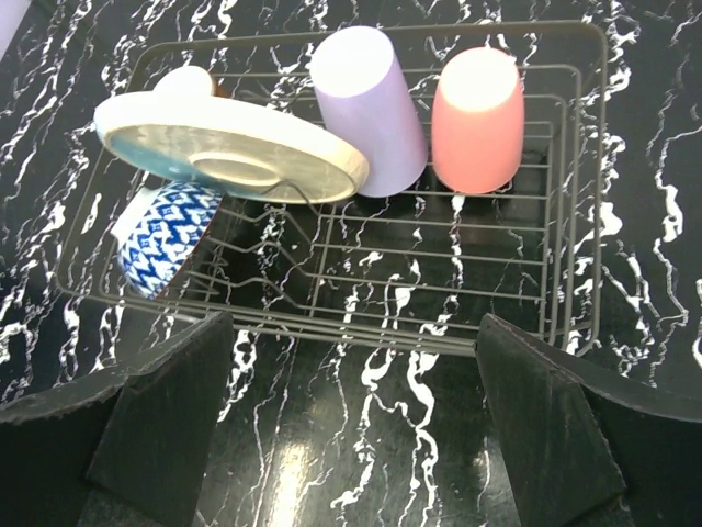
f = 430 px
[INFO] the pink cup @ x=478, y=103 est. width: 6.6 centimetres
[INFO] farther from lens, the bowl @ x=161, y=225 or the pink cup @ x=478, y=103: The bowl
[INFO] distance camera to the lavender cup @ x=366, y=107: 29.9 centimetres
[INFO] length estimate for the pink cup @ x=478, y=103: 11.7 centimetres
